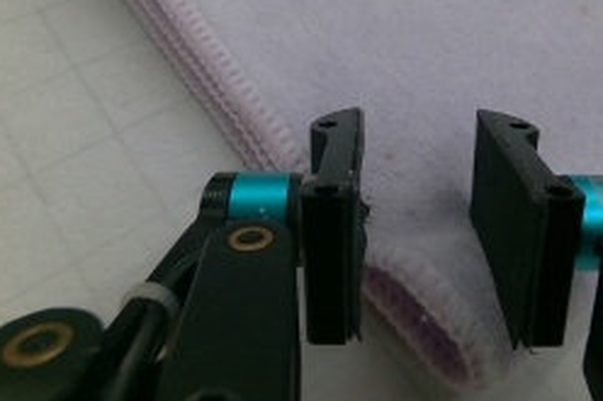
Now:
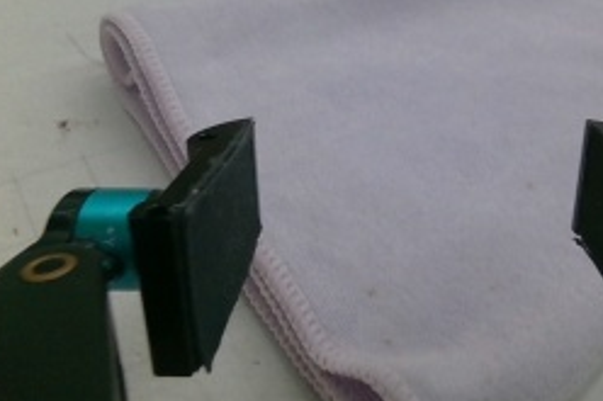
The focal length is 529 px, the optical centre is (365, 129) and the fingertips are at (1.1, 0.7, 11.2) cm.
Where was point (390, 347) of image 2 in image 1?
[413, 219]
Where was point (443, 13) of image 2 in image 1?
out of view
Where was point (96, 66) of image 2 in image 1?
out of view
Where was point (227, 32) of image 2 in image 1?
out of view
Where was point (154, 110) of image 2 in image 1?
out of view
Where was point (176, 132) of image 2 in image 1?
out of view
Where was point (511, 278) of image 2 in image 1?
[564, 122]
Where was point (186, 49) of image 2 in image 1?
out of view
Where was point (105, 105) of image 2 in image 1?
out of view
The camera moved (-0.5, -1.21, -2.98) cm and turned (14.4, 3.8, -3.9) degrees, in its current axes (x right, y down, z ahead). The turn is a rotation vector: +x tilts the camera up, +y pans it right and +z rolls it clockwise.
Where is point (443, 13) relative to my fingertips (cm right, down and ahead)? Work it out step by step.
In image 1: out of view, so can't triangulate
Depth: about 28.0 cm
Right of the camera = (x - centre x) * depth / focal length = (443 - 365) * 28.0 / 529 = 4.1 cm
Down from the camera = (y - centre y) * depth / focal length = (13 - 129) * 28.0 / 529 = -6.1 cm
Offset = (right, down, depth) - fingertips = (4.1, -6.1, 28.0) - (1.1, 0.7, 11.2) = (3.0, -6.8, 16.8) cm
Between the fingers? no
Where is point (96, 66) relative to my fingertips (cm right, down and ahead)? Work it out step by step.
In image 1: out of view, so can't triangulate
Depth: about 19.9 cm
Right of the camera = (x - centre x) * depth / focal length = (96 - 365) * 19.9 / 529 = -10.1 cm
Down from the camera = (y - centre y) * depth / focal length = (66 - 129) * 19.9 / 529 = -2.4 cm
Offset = (right, down, depth) - fingertips = (-10.1, -2.4, 19.9) - (1.1, 0.7, 11.2) = (-11.2, -3.1, 8.7) cm
Between the fingers? no
